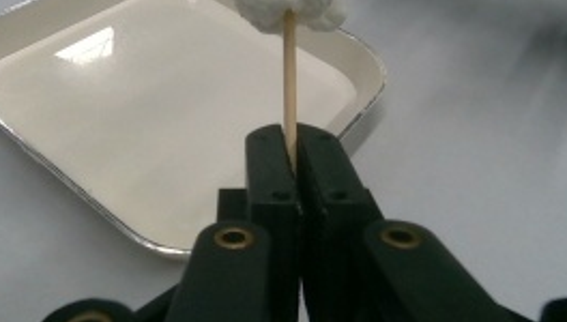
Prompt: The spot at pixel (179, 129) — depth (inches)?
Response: Roughly 7.6 inches from the viewpoint.

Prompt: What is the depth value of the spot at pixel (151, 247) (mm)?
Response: Its depth is about 140 millimetres.

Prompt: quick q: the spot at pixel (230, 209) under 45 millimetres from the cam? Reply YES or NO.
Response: NO

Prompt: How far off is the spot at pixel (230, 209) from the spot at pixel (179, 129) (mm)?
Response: Somewhere around 113 millimetres.

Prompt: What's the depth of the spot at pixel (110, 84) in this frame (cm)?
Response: 20.1 centimetres, roughly.

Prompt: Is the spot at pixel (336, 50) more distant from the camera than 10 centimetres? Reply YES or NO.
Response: YES

